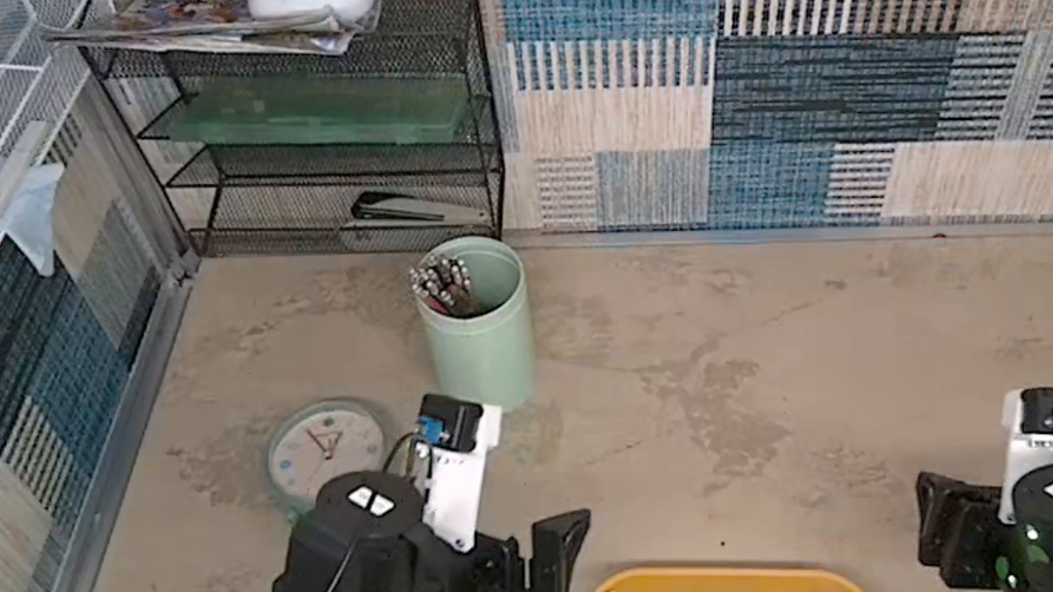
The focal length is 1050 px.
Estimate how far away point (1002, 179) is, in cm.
122.2
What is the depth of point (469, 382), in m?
1.065
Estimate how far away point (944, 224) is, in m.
1.268
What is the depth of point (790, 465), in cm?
104.0
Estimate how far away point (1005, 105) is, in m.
1.149
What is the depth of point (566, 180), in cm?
120.7
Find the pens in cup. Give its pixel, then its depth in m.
(443, 284), 0.955 m
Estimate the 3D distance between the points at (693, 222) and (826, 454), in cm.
35.1
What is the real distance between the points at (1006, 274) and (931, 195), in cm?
12.6
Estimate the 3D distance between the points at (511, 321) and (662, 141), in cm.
31.5
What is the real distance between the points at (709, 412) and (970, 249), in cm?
39.3
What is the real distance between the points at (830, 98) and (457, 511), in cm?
68.5
